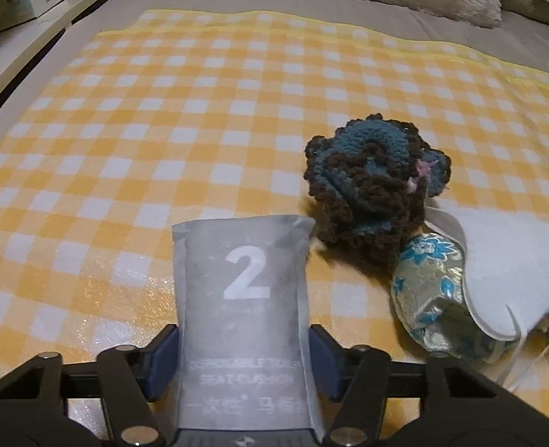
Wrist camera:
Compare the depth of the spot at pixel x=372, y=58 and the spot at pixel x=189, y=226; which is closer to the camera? spot at pixel x=189, y=226
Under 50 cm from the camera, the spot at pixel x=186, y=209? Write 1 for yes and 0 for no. 1
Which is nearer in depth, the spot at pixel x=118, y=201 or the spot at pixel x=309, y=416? spot at pixel x=309, y=416
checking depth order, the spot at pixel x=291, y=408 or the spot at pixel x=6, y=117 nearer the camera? spot at pixel x=291, y=408
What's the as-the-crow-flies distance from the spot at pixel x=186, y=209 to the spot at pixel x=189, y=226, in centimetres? 3.5
